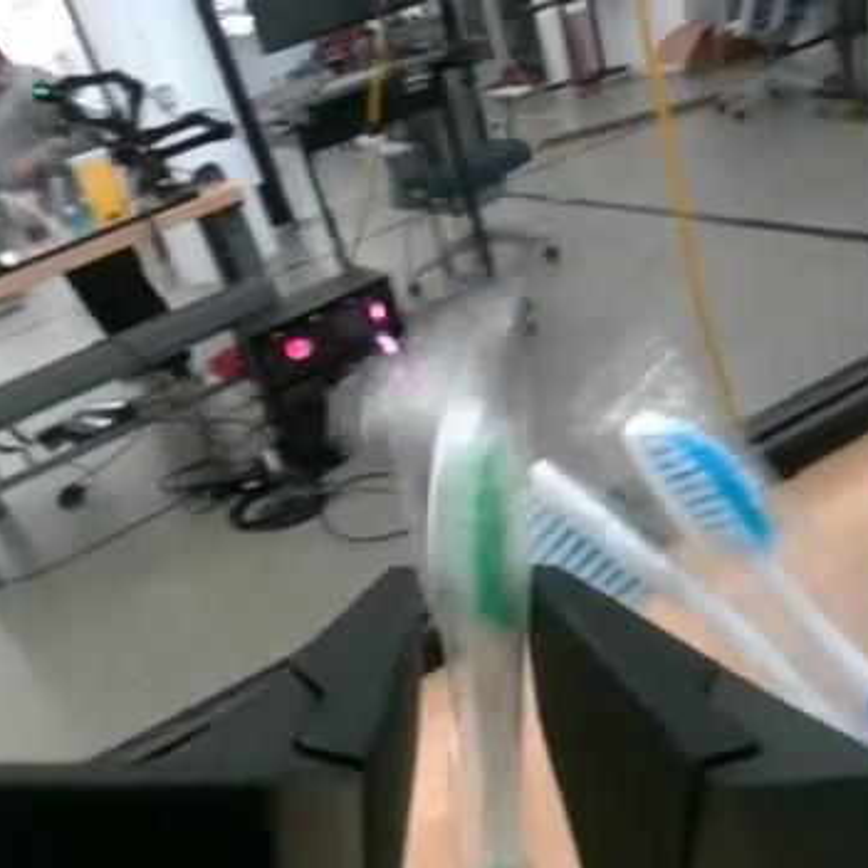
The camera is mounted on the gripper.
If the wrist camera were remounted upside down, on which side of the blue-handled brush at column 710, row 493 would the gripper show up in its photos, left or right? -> right
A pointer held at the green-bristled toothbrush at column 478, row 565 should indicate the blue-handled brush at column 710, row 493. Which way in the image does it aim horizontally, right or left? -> right
